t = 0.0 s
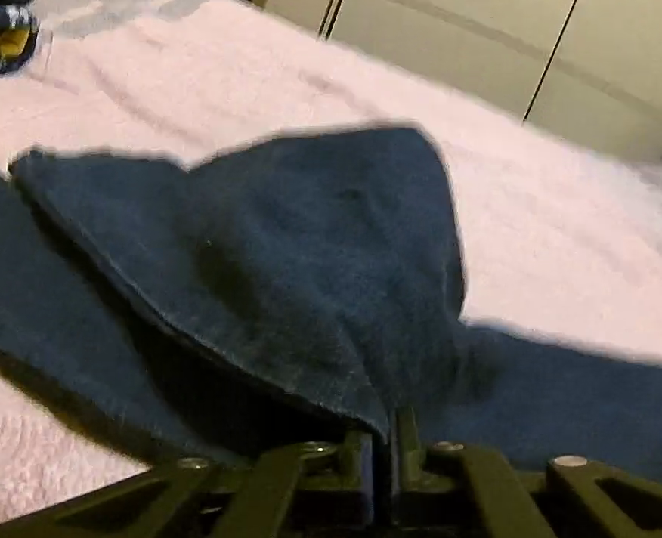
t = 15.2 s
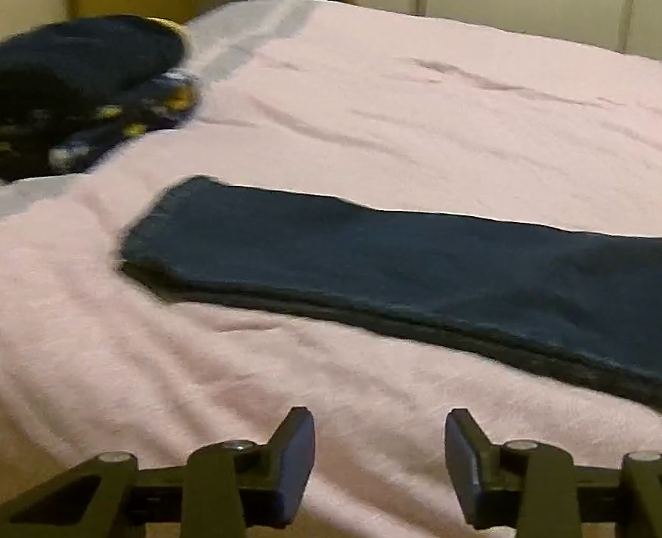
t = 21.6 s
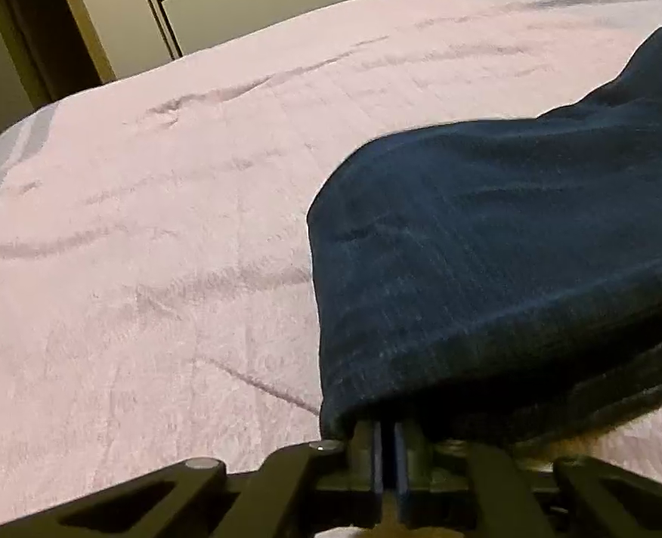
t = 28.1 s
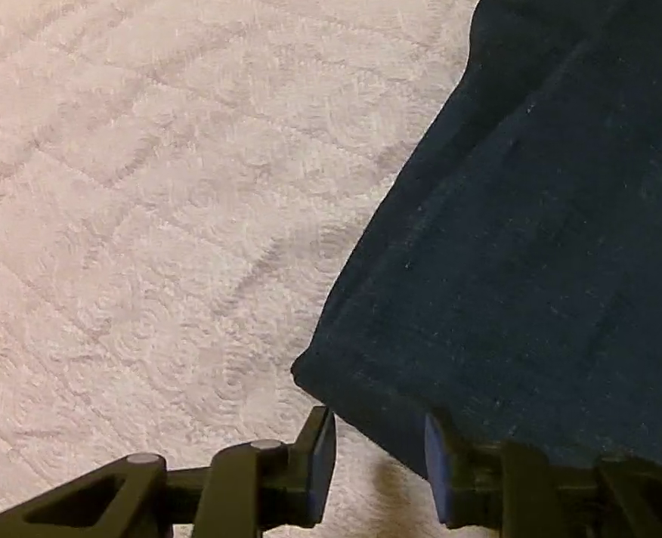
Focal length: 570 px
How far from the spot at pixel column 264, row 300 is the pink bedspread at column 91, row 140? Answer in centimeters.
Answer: 15.2 cm
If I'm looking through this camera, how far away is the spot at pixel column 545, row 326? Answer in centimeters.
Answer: 19.2 cm
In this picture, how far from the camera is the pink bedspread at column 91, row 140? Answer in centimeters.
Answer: 29.9 cm
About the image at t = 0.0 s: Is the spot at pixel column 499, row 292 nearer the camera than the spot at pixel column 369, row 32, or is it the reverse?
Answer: the spot at pixel column 499, row 292
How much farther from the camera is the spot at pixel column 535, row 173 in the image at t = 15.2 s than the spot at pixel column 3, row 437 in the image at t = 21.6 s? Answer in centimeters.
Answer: 34.2 cm
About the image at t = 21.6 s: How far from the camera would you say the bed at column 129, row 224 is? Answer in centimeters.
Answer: 48.1 cm
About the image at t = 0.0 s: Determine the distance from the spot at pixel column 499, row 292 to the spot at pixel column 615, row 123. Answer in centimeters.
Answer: 203.7 cm
